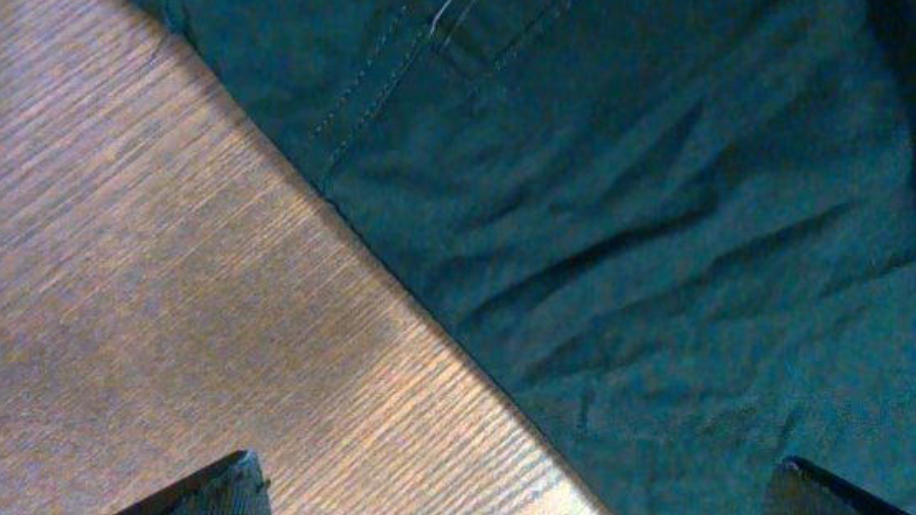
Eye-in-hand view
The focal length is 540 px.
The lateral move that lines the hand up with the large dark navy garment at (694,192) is 2.7 in to the right.
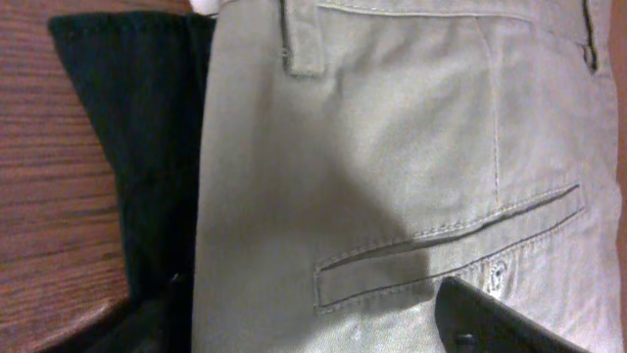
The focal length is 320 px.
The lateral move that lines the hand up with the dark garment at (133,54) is 1.8 in to the left.
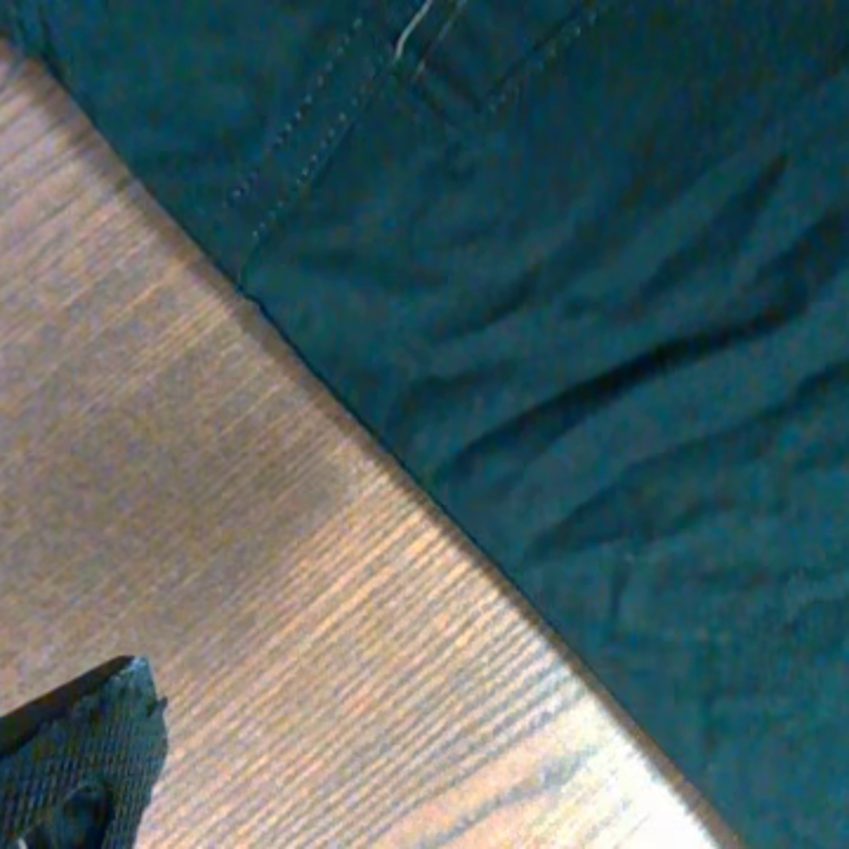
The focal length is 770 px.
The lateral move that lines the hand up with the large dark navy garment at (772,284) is 2.7 in to the right.
